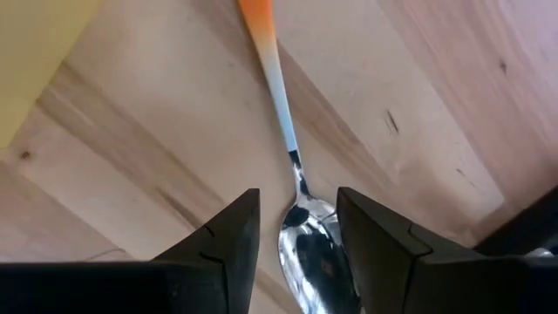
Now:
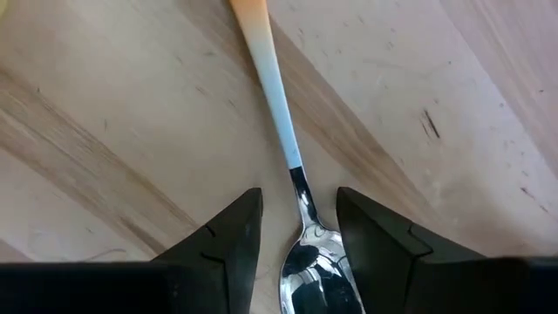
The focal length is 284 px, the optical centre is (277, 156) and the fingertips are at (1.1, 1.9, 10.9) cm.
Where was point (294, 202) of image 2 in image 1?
[290, 178]
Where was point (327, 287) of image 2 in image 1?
[317, 240]
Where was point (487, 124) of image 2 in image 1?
[432, 121]
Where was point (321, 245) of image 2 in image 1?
[310, 209]
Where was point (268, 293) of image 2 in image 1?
[268, 251]
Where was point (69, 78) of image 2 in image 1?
[125, 79]
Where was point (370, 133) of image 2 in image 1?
[348, 126]
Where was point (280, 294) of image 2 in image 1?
[278, 246]
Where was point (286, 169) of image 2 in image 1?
[285, 153]
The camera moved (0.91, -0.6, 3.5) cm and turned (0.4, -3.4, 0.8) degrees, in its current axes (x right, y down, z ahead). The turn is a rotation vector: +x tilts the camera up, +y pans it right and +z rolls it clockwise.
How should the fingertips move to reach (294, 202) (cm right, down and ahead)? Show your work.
Match in image 1: (290, 178)
Lens distortion: small
With the camera's turn undone = (290, 178) rotated by (-0.4, 3.4, -0.8) degrees = (307, 180)
Shift in y = 180 − 202 = -22 px
Pixels from centre = 180 − 156 = 24 px
Depth = (focal length × move down − pixels from centre × move ahead) ÷ shift = (284 × (-0.6) − 24 × 3.5) ÷ (-22) = (-170.4 − 84) ÷ (-22) = -254.4 ÷ (-22) = 11.6 cm
Right of the camera = (x − centre x) × depth ÷ focal length = (294 − 277) × 11.6 ÷ 284 = 0.7 cm
Down from the camera = (y − centre y) × depth ÷ focal length = (202 − 156) × 11.6 ÷ 284 = 1.9 cm
From the fingertips = (right, down, depth) − fingertips = (0.7, 1.9, 11.6) − (1.1, 1.9, 10.9) = (-0.4, 0.0, 0.7) cm
Between the fingers? maybe
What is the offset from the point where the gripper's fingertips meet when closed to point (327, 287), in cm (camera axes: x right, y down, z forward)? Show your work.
Match in image 1: (317, 240)
Lens distortion: small
With the camera's turn undone = (317, 240) rotated by (-0.4, 3.4, -0.8) degrees = (336, 242)
Shift in y = 242 − 287 = -45 px
Pixels from centre = 242 − 156 = 86 px
Depth = (focal length × move down − pixels from centre × move ahead) ÷ shift = (284 × (-0.6) − 86 × 3.5) ÷ (-45) = (-170.4 − 301) ÷ (-45) = -471.4 ÷ (-45) = 10.5 cm
Right of the camera = (x − centre x) × depth ÷ focal length = (327 − 277) × 10.5 ÷ 284 = 1.8 cm
Down from the camera = (y − centre y) × depth ÷ focal length = (287 − 156) × 10.5 ÷ 284 = 4.8 cm
From the fingertips = (right, down, depth) − fingertips = (1.8, 4.8, 10.5) − (1.1, 1.9, 10.9) = (0.7, 2.9, -0.4) cm
Between the fingers? no
